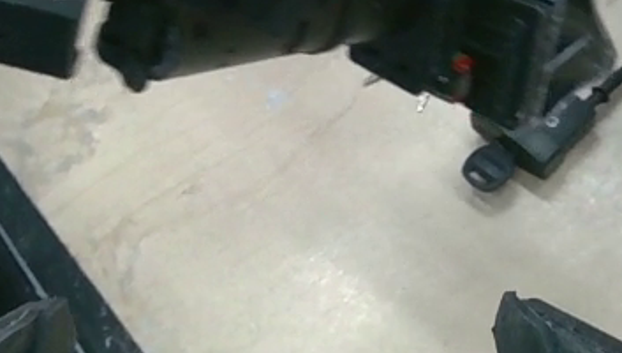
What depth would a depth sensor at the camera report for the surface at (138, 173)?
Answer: 0.558 m
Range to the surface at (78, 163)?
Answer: 0.583 m
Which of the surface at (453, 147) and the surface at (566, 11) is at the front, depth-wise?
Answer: the surface at (566, 11)
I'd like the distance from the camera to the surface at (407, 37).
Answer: 0.305 m
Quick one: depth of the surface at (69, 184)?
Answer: 0.575 m
